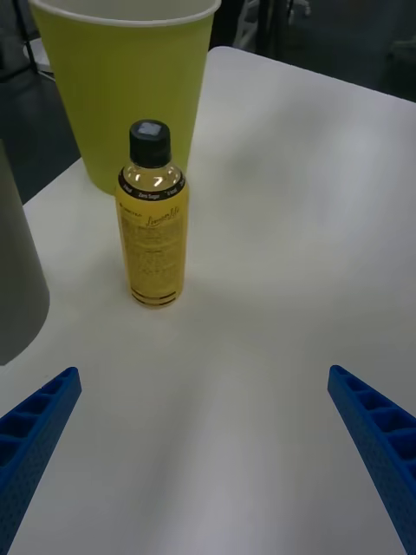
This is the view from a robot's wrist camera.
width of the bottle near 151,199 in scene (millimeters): 59
